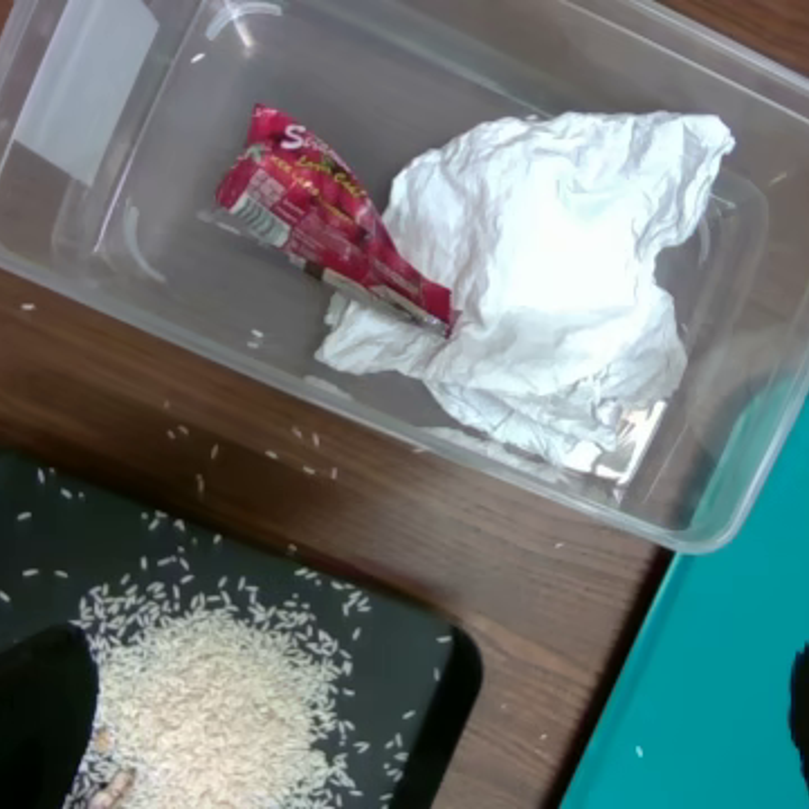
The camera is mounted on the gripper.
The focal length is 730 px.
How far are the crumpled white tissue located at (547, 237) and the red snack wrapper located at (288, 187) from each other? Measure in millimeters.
The distance is about 124 millimeters.
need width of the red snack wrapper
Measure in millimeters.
It's about 42 millimeters across.
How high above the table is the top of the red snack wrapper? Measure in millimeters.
It reaches 61 millimeters.
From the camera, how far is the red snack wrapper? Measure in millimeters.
About 345 millimeters from the camera.
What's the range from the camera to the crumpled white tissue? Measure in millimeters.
Roughly 330 millimeters.
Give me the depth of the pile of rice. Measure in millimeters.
Roughly 366 millimeters.
